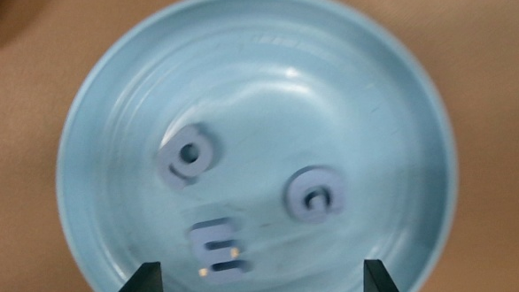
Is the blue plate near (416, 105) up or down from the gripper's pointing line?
up
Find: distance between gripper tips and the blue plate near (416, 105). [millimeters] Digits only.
111
